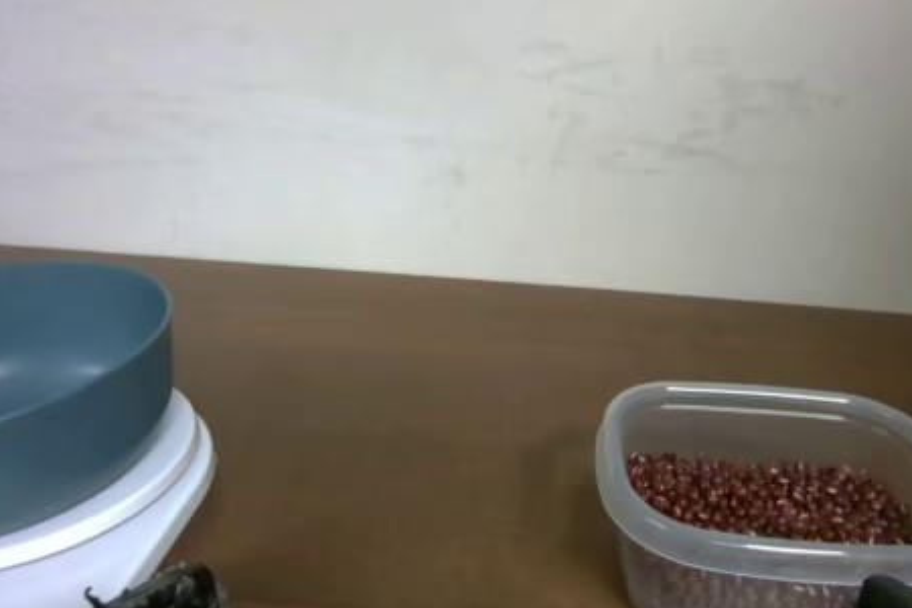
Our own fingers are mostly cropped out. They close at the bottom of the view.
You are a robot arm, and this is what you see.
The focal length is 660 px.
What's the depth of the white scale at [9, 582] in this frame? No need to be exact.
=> Roughly 27 cm
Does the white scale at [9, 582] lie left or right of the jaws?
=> Left
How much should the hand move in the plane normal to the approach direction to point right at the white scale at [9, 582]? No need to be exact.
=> 22 cm to the left and 12 cm down
